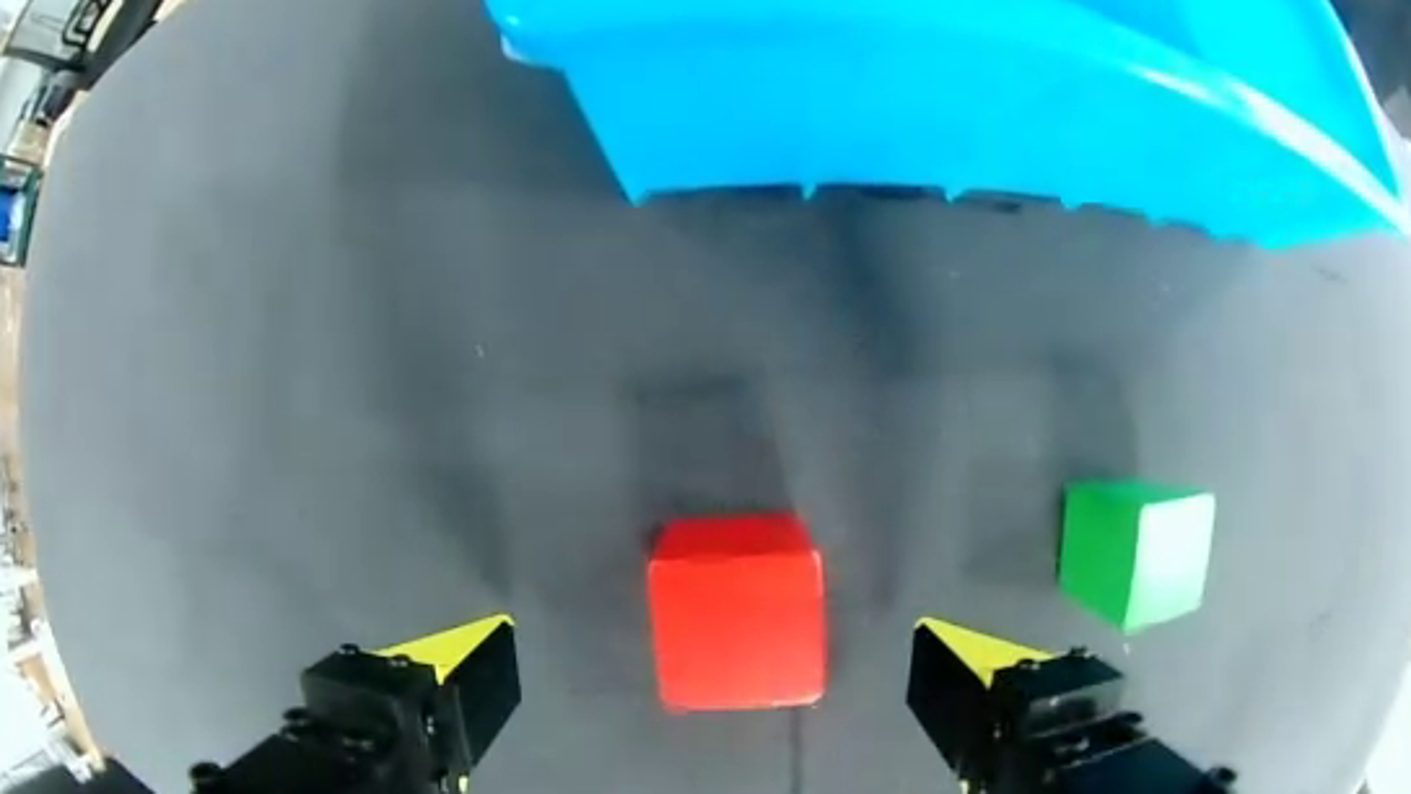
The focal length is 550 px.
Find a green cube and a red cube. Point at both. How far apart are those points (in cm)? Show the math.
Green cube: pixel (1134, 559), depth ≈ 8.7 cm
Red cube: pixel (735, 582), depth ≈ 8.8 cm
Difference across the image ≈ 8.5 cm
Depth difference = 8.8 − 8.7 = 0.1 cm
Total distance = √(difference across the image² + depth difference²) = √(8.5² + 0.1²) = 8.5 cm
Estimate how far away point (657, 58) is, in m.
0.054
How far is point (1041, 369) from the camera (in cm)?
11.1
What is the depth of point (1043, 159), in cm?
8.3
